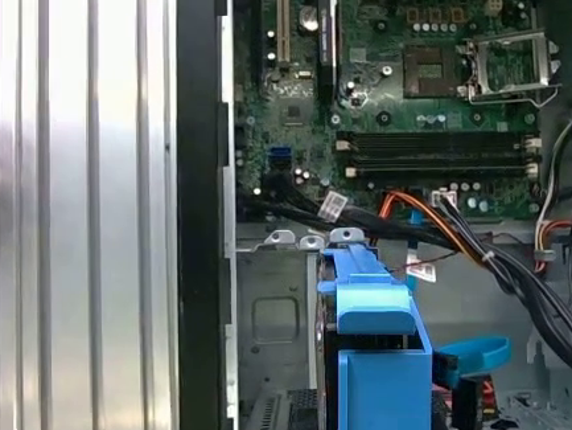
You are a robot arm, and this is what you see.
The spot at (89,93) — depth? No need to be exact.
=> about 44 cm
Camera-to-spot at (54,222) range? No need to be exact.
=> about 44 cm
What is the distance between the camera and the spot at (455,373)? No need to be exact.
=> about 21 cm
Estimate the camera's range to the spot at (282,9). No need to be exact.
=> about 41 cm
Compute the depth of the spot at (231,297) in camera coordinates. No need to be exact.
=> about 26 cm
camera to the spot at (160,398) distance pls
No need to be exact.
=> about 42 cm
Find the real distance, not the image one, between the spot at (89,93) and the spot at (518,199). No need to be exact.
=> about 36 cm
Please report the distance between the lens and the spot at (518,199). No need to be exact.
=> about 40 cm
